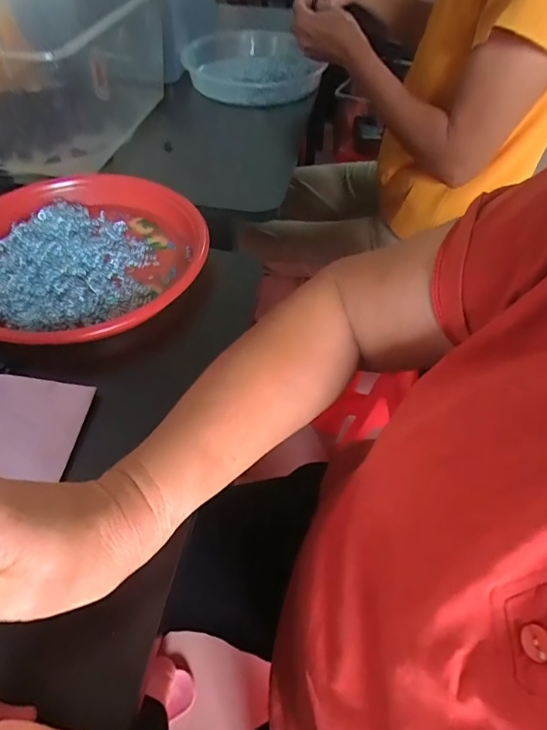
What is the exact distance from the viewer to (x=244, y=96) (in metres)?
0.65

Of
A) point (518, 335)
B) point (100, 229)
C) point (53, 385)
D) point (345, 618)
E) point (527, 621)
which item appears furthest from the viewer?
point (100, 229)

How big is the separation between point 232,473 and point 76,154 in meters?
0.48

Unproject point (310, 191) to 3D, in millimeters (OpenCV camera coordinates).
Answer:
(76, -357, 913)

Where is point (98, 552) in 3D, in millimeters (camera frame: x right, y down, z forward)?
(-79, 85, 201)

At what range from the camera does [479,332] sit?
0.769 feet

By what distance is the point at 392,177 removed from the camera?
694 millimetres

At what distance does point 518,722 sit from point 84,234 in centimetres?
47.6

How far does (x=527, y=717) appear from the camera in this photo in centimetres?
16.1

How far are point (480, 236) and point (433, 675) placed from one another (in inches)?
8.36

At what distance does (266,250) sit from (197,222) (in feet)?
1.31

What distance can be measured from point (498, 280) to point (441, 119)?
50.7cm

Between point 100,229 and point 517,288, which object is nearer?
point 517,288

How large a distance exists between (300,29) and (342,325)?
20.61 inches

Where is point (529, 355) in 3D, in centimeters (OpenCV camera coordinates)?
(11.8, -0.4, 20.4)

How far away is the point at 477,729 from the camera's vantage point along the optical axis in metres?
0.17

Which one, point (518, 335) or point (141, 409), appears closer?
point (518, 335)

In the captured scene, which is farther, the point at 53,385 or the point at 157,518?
the point at 53,385

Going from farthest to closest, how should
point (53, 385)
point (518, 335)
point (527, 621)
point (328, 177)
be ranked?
point (328, 177) > point (53, 385) > point (518, 335) > point (527, 621)

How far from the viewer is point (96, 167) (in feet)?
1.74

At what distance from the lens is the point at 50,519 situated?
0.19m

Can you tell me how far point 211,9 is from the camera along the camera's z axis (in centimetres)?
72.8

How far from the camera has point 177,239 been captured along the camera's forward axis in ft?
1.51
